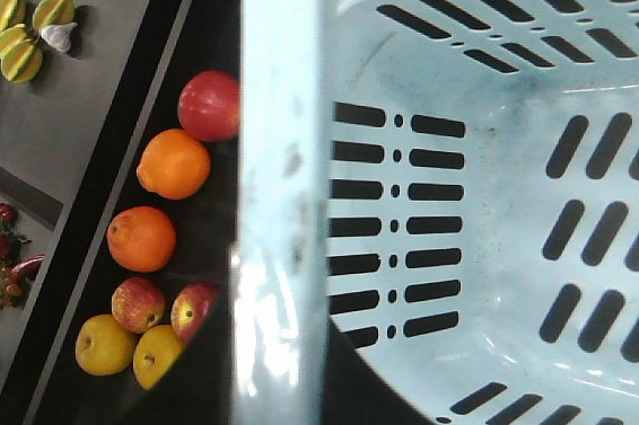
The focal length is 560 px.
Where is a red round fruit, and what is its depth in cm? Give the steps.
Location: (208, 104)
Opposite edges: (208, 70), (208, 141)
Apparent size = 141 - 70 = 71 px
True size ~ 8.9 cm
Depth = focal length * true size / apparent size = 560 * 8.9 / 71 = 70.2 cm
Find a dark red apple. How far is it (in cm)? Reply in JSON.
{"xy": [138, 299], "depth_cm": 72.6}
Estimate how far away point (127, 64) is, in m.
0.850
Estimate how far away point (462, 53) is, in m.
0.251
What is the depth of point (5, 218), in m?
1.097
